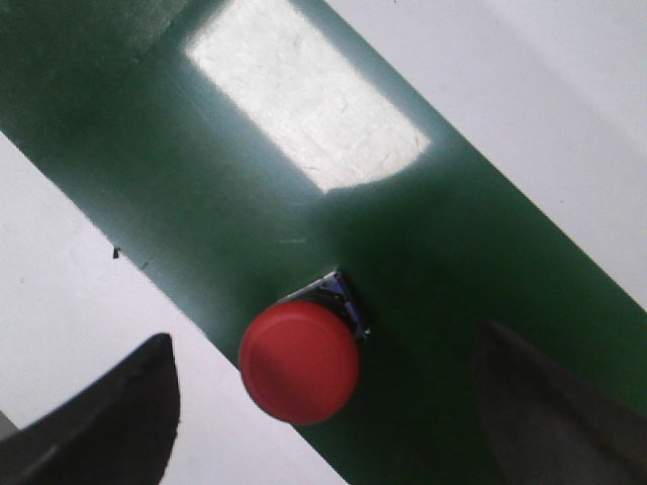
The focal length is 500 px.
What is the distance between the camera and the spot at pixel (442, 415)? Tell me briefly.
About 22.6 cm from the camera.
what is distance of the spot at pixel (251, 286) to the camera
Answer in a sentence.
That's 23.0 cm.
What's the distance between the spot at pixel (538, 87) and the spot at pixel (211, 459)? Tell me briefly.
Approximately 29.3 cm.
Give me the range from the camera to the spot at pixel (211, 459). Tell me briefly.
Looks like 31.1 cm.
Which has the larger depth value, the spot at pixel (538, 87) or the spot at pixel (358, 62)? Answer in a sentence.
The spot at pixel (538, 87) is deeper.
How far off is the spot at pixel (449, 73) from whoever took this picture? Tell me briefly.
About 28.1 cm.
For the log: distance between the spot at pixel (442, 415) and the spot at pixel (358, 62)? Tell me briefly.
About 16.2 cm.
